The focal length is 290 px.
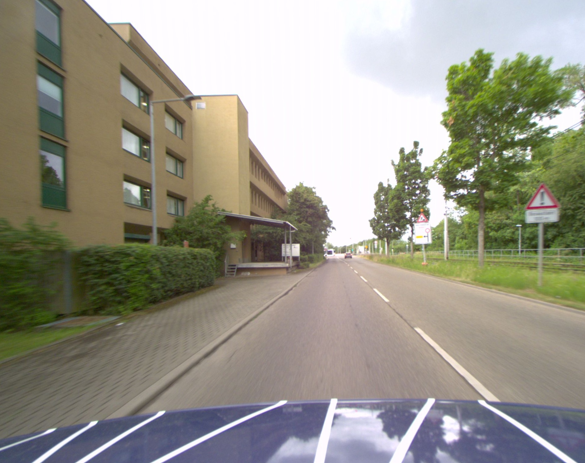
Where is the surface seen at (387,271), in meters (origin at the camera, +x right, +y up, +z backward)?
(7.49, -3.10, -21.46)

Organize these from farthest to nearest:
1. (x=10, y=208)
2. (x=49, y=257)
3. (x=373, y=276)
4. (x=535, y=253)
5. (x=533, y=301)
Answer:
(x=535, y=253) > (x=373, y=276) > (x=10, y=208) > (x=49, y=257) > (x=533, y=301)

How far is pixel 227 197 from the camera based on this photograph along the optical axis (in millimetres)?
23118

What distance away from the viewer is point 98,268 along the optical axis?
8.37 m

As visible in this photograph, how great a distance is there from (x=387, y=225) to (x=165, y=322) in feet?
108

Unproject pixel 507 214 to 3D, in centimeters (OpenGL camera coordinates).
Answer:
(2791, 223, -3376)

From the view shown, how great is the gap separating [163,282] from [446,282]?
1146 centimetres

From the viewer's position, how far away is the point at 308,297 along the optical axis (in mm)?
10824

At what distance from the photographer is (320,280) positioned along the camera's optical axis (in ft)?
54.6

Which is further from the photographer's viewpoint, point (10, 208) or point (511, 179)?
point (511, 179)

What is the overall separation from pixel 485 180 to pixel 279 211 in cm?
3688

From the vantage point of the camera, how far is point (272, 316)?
7.76 m

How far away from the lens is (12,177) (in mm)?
11317

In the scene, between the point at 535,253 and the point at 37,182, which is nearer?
the point at 37,182

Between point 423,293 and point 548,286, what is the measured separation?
3.74m

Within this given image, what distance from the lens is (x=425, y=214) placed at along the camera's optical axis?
77.2 feet

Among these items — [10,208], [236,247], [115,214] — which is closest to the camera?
[10,208]

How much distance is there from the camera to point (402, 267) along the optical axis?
77.0ft

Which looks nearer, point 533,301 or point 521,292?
point 533,301

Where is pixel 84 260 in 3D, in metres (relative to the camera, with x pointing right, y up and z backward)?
(-5.63, -0.86, -8.89)

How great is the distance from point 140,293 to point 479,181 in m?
12.9

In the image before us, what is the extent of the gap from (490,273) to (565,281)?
300cm

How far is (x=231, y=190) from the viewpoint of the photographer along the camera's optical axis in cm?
2313
